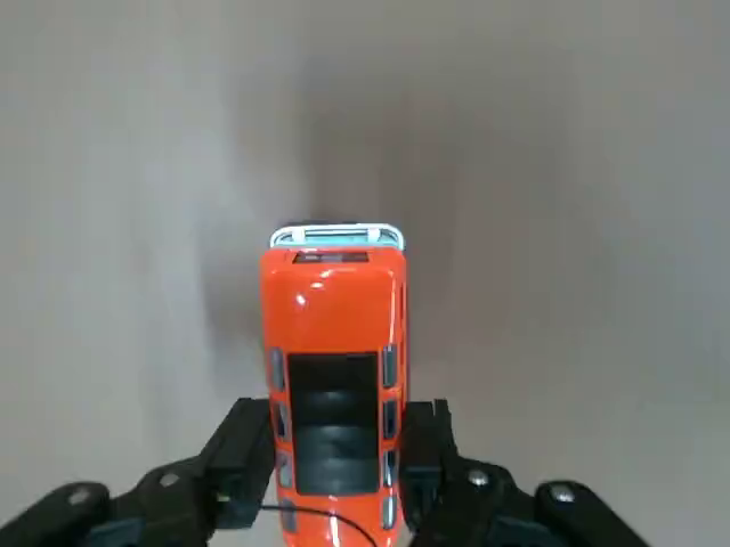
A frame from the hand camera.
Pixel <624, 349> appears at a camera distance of 0.206m.
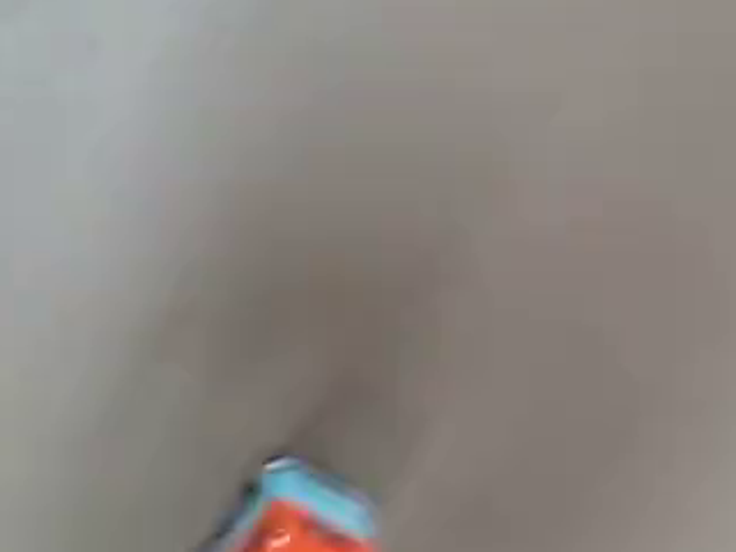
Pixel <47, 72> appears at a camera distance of 0.326m.
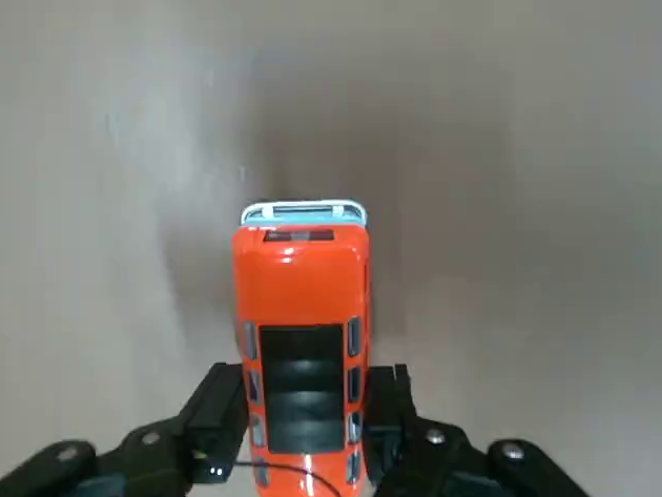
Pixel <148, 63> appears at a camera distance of 0.155m.
